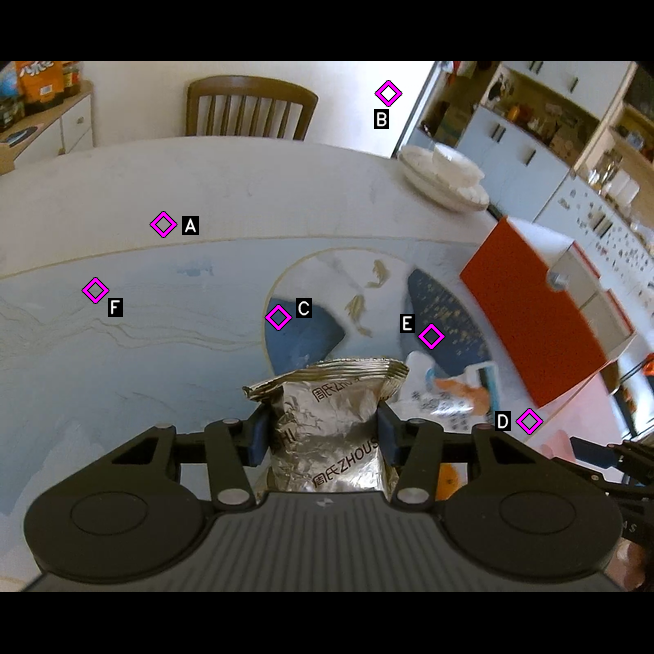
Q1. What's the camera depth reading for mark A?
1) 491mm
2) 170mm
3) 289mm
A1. 3)

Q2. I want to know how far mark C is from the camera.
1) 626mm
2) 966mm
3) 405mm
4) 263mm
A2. 4)

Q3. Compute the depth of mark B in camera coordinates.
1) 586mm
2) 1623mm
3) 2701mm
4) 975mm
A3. 4)

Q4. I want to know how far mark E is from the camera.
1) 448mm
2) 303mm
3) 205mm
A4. 2)

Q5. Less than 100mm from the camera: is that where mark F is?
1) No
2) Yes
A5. 1)

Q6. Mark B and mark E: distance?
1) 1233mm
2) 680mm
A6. 1)

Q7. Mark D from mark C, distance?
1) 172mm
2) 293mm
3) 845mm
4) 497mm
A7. 2)

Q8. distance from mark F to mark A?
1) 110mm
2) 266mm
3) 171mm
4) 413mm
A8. 1)

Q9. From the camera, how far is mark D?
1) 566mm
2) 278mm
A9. 2)

